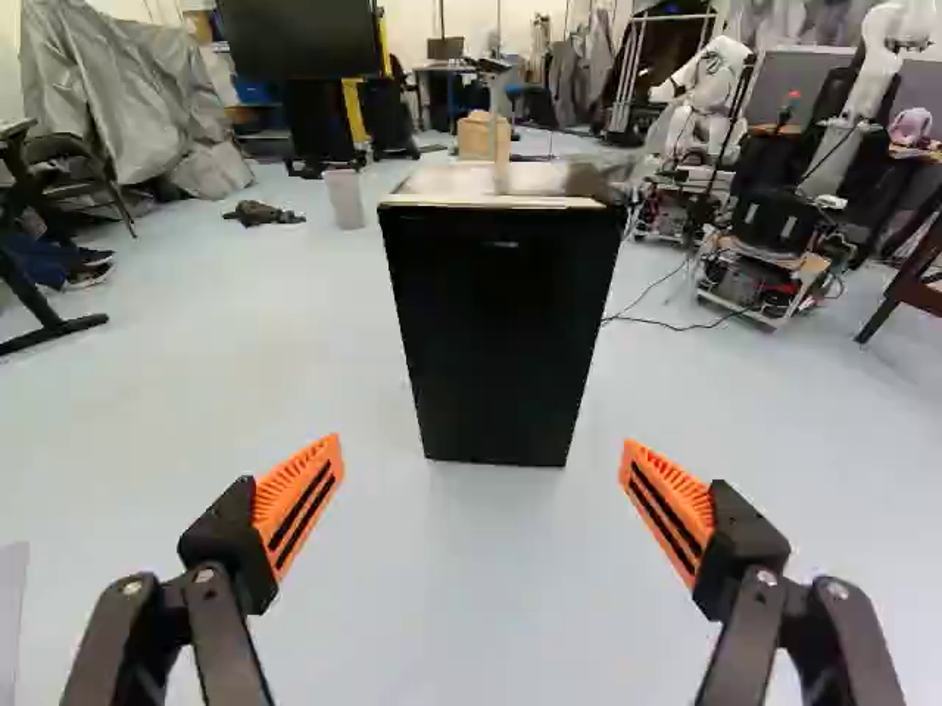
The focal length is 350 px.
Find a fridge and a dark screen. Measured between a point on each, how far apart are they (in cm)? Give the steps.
Fridge: at (508, 368), depth ~ 86.7 cm
Dark screen: at (293, 37), depth ~ 321.1 cm
Gap across the image ~ 362.6 cm
Depth gap = 321.1 - 86.7 = 234.4 cm
Straight-line distance = sqrt(gap across the image**2 + depth gap**2) = sqrt(362.6**2 + 234.4**2) = 431.8 cm
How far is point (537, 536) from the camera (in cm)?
95.8
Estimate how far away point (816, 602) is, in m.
0.097
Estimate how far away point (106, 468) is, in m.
1.111
